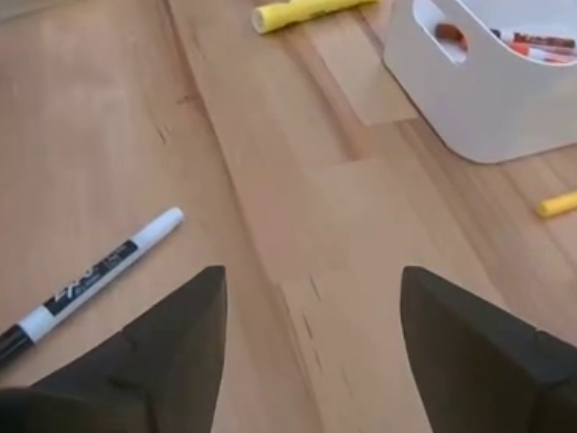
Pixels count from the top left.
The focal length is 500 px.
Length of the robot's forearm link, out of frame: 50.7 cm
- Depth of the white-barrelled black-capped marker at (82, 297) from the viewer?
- Maybe 0.223 meters.
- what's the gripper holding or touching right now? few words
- nothing, jaws are open and empty
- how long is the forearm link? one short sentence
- The forearm link is 50.7 cm long.
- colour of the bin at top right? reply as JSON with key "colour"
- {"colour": "white"}
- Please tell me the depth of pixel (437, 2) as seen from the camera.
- Around 0.283 meters.
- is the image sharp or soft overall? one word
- soft
